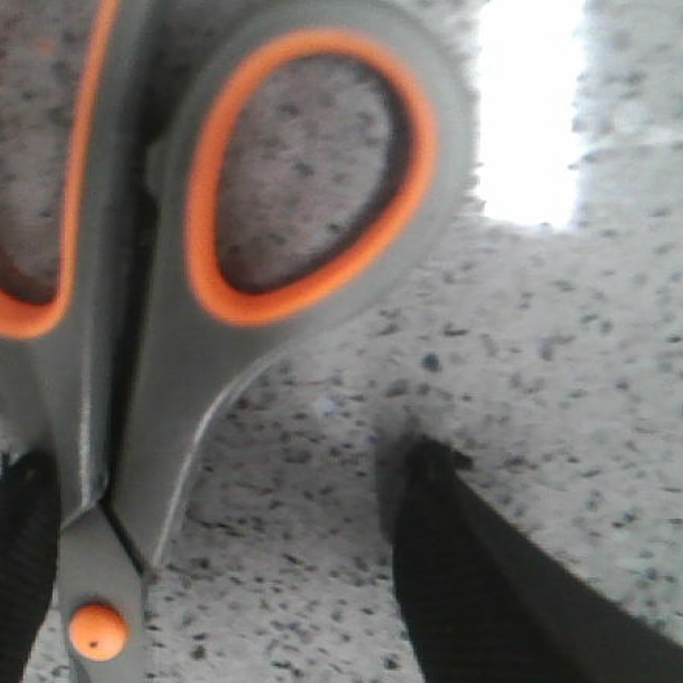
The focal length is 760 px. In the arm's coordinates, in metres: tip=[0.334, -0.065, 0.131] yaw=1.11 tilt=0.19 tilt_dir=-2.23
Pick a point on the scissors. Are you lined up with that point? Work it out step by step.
Scissors: at (124, 425)
Where the gripper would land: (242, 463)
Error right in the image ≈ -0.020 m
Error up in the image ≈ 0.008 m
Image right, in the arm's axes = (cos(yaw), sin(yaw)) = (cos(1.11), sin(1.11)) = (0.445, 0.896)
Image up, in the arm's axes = (-sin(yaw), cos(yaw)) = (-0.896, 0.445)
Move = error right × image right + error up × image up = -0.020 × (0.445, 0.896) + 0.008 × (-0.896, 0.445) = (-0.016, -0.014) m
Goal = tip + move = (0.334, -0.065) + (-0.016, -0.014) = (0.318, -0.079) m
Length of the move = √((-0.016)² + (-0.014)²) = 0.021 m
Lined up (within 0.02 m)? 0.021 ≥ 0.02, so no
